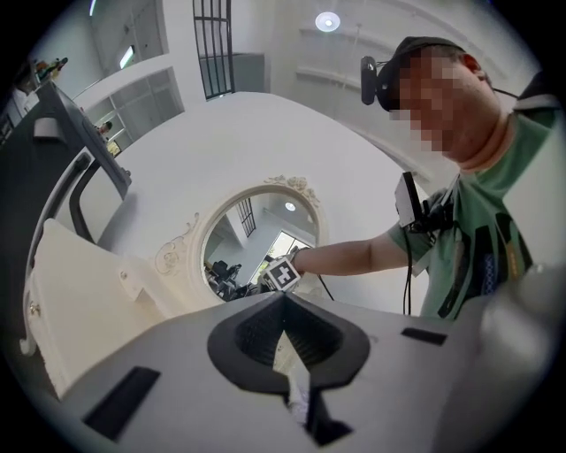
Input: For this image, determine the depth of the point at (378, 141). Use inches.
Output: 134.5
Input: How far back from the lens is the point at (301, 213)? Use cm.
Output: 67.6
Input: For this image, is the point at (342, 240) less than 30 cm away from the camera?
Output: No.
